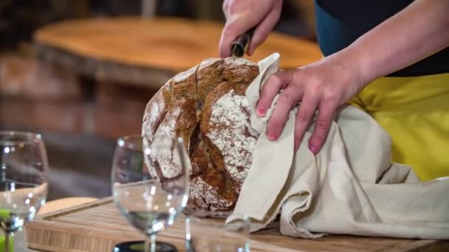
With the gripper opened to 0.01 metres, will the knife fit between the fingers? Answer yes or no.
no
Could you tell me whether the loaf of bread would fit into a gap 0.4 metres wide? Answer yes or no.
yes
